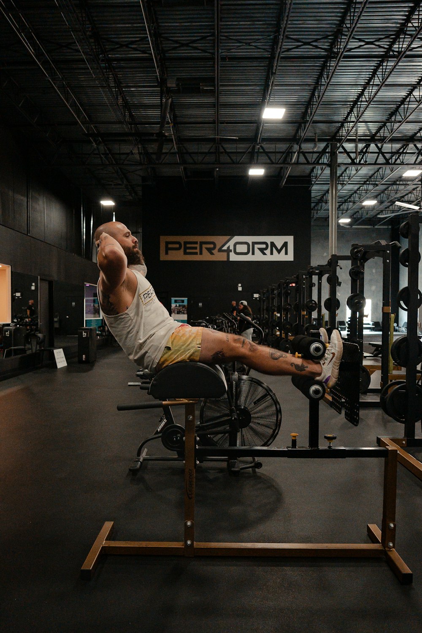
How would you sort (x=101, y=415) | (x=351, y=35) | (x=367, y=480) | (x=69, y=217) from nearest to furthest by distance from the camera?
(x=367, y=480)
(x=101, y=415)
(x=351, y=35)
(x=69, y=217)

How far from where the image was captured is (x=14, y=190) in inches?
356

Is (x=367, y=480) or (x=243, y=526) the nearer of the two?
(x=243, y=526)

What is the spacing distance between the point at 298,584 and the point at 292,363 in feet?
3.05

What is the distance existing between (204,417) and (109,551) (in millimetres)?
1258

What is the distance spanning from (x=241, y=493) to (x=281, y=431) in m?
1.45

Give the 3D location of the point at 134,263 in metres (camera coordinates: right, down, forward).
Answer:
(-0.40, -0.28, 2.14)

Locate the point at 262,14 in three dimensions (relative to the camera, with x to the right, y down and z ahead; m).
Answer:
(0.82, -4.83, 6.49)

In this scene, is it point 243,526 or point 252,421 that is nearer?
point 243,526

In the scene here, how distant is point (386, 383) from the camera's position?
5.05 m

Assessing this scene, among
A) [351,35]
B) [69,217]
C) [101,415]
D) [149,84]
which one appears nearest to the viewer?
[101,415]

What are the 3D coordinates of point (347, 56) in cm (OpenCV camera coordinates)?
(248, -472, 738)

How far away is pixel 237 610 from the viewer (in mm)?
1542

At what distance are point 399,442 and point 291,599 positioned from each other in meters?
2.20

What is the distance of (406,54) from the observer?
23.9 feet

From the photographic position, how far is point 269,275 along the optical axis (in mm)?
13844

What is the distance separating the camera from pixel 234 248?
1382 cm

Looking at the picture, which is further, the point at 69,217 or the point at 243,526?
the point at 69,217

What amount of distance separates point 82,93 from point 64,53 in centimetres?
149

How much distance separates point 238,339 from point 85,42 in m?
6.95

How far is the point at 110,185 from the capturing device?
583 inches

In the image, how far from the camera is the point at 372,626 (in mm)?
1470

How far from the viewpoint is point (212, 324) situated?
5582 millimetres
